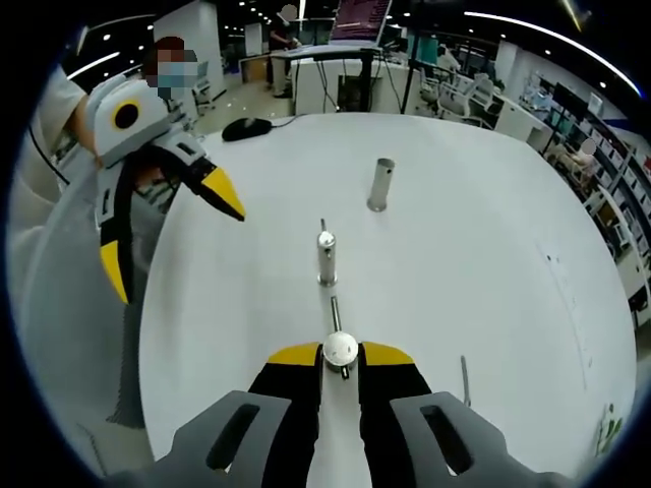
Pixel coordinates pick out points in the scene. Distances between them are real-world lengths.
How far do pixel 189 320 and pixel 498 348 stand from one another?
316mm

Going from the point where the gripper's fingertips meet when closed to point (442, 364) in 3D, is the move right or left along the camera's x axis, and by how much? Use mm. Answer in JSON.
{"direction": "right", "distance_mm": 92}

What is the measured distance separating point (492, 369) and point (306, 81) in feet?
6.995

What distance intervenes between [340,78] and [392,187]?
1.805 m

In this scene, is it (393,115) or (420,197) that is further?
(393,115)

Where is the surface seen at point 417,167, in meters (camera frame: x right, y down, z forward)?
(0.137, -0.136, 0.324)

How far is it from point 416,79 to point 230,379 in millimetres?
2347

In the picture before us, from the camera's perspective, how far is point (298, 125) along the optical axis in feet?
1.333

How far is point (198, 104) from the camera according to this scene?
96.31 inches

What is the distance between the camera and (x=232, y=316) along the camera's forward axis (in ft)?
0.582

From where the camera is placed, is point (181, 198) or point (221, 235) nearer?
point (221, 235)

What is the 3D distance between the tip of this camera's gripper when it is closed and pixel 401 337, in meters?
0.073

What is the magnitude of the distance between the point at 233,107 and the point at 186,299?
12.133 feet

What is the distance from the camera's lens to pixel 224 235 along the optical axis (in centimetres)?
23.1

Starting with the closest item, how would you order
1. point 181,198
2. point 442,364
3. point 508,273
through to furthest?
point 442,364
point 508,273
point 181,198

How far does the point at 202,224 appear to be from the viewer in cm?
24.1

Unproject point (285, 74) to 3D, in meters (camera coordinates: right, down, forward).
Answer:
(-0.789, -2.741, 2.511)

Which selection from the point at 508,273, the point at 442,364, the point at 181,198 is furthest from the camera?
the point at 181,198

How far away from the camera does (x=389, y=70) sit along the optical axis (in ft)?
4.418

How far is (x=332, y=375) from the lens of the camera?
15.3 centimetres

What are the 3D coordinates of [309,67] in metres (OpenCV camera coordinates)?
(-0.222, -1.562, 1.364)

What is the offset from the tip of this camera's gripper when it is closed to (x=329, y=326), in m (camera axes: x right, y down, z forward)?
(-0.010, 0.006, 0.052)

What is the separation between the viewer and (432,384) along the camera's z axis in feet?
0.478

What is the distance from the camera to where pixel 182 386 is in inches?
5.13

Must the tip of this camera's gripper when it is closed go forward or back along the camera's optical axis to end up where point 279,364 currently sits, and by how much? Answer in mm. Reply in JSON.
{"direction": "back", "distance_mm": 44}

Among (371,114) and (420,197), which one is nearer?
(420,197)

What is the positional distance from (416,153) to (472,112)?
3535mm
